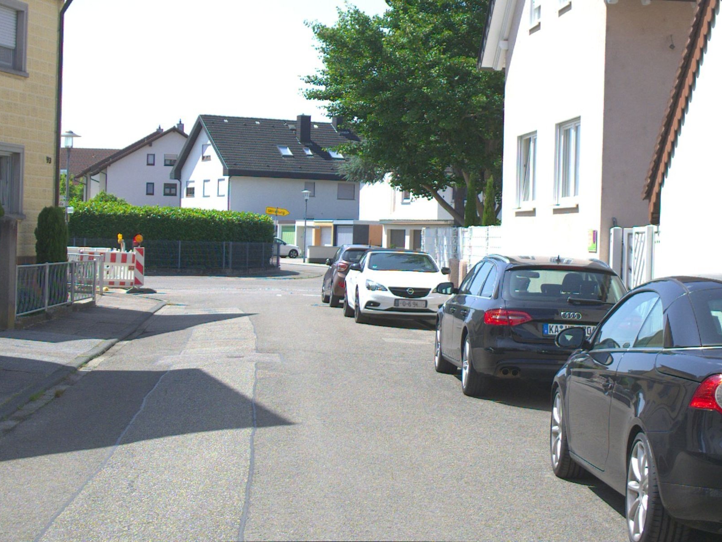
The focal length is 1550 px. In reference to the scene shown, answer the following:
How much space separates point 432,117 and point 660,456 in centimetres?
3036

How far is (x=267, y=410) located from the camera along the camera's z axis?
1365cm

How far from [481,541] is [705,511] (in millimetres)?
1579

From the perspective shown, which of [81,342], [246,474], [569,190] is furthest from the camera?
[569,190]

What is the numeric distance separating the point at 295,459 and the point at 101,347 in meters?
11.4

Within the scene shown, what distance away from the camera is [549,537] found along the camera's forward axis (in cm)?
821

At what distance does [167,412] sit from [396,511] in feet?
17.8

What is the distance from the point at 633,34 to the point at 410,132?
63.8 feet

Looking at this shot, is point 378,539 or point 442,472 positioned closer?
point 378,539

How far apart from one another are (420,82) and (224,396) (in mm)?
24647

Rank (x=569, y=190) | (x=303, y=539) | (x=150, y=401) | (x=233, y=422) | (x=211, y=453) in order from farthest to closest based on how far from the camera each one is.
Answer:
(x=569, y=190) → (x=150, y=401) → (x=233, y=422) → (x=211, y=453) → (x=303, y=539)

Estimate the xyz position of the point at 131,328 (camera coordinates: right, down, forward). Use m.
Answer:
(-3.97, 0.98, 26.66)

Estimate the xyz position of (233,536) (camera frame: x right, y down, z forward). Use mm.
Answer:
(-647, 1340, 7849)

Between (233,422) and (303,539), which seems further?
(233,422)

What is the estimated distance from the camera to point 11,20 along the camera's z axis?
3042 centimetres

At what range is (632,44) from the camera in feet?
71.8

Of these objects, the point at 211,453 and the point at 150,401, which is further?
the point at 150,401

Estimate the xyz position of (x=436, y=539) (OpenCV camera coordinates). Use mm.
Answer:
(385, 1367, 7945)

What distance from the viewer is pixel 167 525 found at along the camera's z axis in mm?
8230

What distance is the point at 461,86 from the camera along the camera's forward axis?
123ft

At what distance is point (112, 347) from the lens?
21.8 metres

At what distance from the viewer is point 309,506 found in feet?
28.9

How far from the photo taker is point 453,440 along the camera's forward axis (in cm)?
1208
